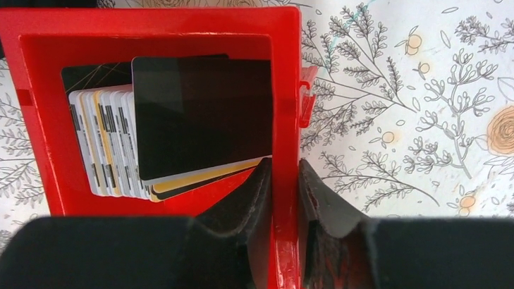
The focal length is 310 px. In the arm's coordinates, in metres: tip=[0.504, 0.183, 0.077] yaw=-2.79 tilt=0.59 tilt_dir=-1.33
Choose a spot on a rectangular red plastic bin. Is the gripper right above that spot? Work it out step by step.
Rectangular red plastic bin: at (288, 59)
Spot straight below the gripper: (284, 163)
Error right in the image ≈ 0.001 m
Error up in the image ≈ 0.052 m
Image right, in the arm's axes = (cos(yaw), sin(yaw)) = (cos(-2.79), sin(-2.79)) = (-0.939, -0.344)
Image up, in the arm's axes = (-sin(yaw), cos(yaw)) = (0.344, -0.939)
Move = error right × image right + error up × image up = 0.001 × (-0.939, -0.344) + 0.052 × (0.344, -0.939) = (0.017, -0.049) m
Goal = tip + move = (0.504, 0.183) + (0.017, -0.049) = (0.521, 0.134) m
Distance to move = √(0.017² + (-0.049)²) = 0.052 m
Lined up (within 0.02 m)? 0.052 ≥ 0.02, so no
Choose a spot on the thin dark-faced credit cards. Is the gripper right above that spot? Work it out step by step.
Thin dark-faced credit cards: at (203, 115)
Spot straight below the gripper: (284, 163)
Error right in the image ≈ -0.036 m
Error up in the image ≈ 0.026 m
Image right, in the arm's axes = (cos(yaw), sin(yaw)) = (cos(-2.79), sin(-2.79)) = (-0.939, -0.344)
Image up, in the arm's axes = (-sin(yaw), cos(yaw)) = (0.344, -0.939)
Move = error right × image right + error up × image up = -0.036 × (-0.939, -0.344) + 0.026 × (0.344, -0.939) = (0.043, -0.012) m
Goal = tip + move = (0.504, 0.183) + (0.043, -0.012) = (0.547, 0.171) m
Distance to move = √(0.043² + (-0.012)²) = 0.045 m
Lined up (within 0.02 m)? 0.045 ≥ 0.02, so no
